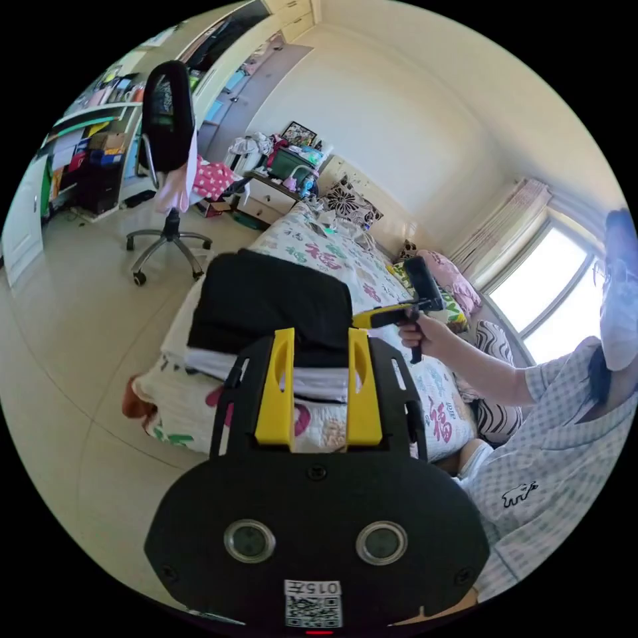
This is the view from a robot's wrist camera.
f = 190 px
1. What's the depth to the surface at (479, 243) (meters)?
About 1.552 meters
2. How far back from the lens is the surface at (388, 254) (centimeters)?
About 216.7 centimeters
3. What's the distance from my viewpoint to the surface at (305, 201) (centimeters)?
About 144.5 centimeters
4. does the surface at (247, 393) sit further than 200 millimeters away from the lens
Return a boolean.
False
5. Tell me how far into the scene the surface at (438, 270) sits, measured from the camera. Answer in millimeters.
About 1629 millimeters
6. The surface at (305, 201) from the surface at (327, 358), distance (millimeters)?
About 1669 millimeters
